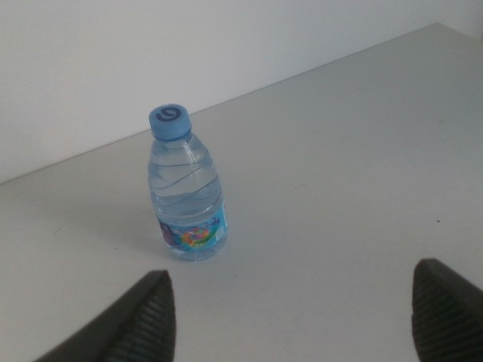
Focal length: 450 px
To get the blue cap at (169, 121) more centred, should the arm rotate the camera a bit left? yes
From a fixed spot the same distance from both, which of the blue cap at (169, 121) or the bottle at (187, 197) would need less zoom to fill the frame? the bottle
Which of the blue cap at (169, 121) or the bottle at (187, 197) would be the wrong answer to 'which is bigger in real life?' the blue cap
